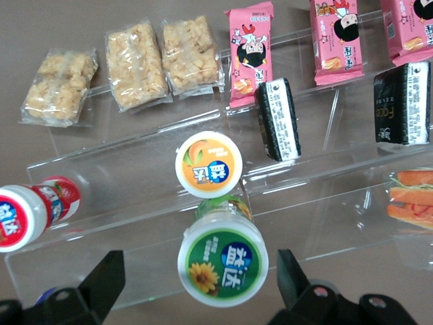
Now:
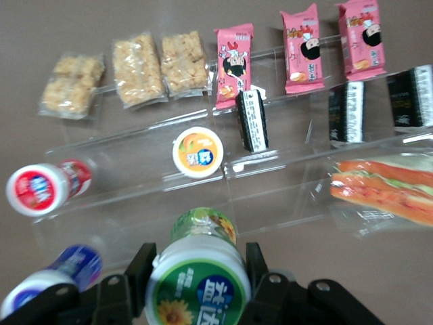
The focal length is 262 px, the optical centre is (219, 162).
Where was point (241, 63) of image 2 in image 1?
[260, 50]
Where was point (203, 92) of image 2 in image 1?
[214, 88]
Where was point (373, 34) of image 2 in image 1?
[427, 4]
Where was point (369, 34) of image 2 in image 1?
[423, 4]
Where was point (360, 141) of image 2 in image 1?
[424, 142]
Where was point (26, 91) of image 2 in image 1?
[11, 96]
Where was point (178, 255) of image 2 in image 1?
moved
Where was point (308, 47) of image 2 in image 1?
[344, 26]
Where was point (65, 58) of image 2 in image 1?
[52, 56]
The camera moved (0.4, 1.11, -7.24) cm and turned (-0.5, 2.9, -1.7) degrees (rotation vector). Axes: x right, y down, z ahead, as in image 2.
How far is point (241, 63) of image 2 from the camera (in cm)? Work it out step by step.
Match in image 1: (260, 50)
Lens distortion: small
With the camera's turn undone = (260, 50) rotated by (0.5, -2.9, 1.7) degrees = (250, 49)
Parallax in y = 49 − 63 = -14 px
Pixels from centre = 49 − 162 = -113 px
Depth = (focal length × move down − pixels from centre × move ahead) ÷ parallax = (262 × 1.11 − (-113) × (-7.24)) ÷ (-14) = (290.82 − 818.12) ÷ (-14) = -527.3 ÷ (-14) = 37.7 cm
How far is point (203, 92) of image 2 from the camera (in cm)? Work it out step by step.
Match in image 1: (214, 88)
Lens distortion: small
With the camera's turn undone = (214, 88) rotated by (0.5, -2.9, 1.7) degrees = (203, 85)
Parallax in y = 85 − 92 = -7 px, too small to triangulate
Estimated depth ≈ 43.9 cm
